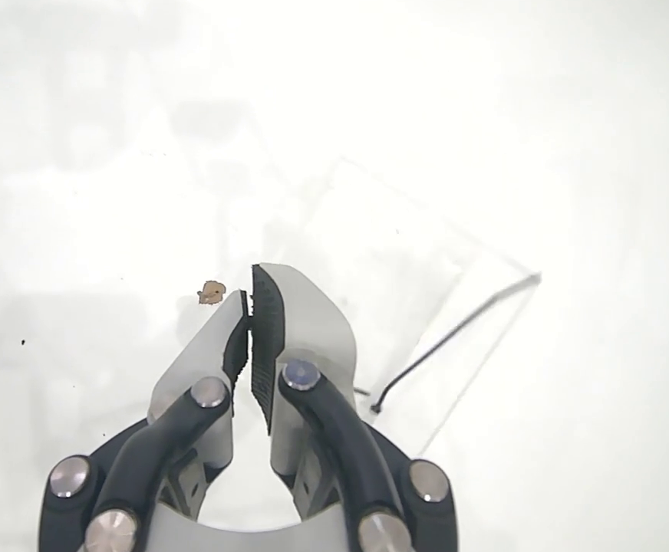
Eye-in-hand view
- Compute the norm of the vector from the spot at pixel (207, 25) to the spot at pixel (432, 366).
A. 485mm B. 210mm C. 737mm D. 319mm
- B.
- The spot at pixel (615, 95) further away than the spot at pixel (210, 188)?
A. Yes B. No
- A.
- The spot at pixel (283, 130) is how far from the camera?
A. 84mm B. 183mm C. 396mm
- B.
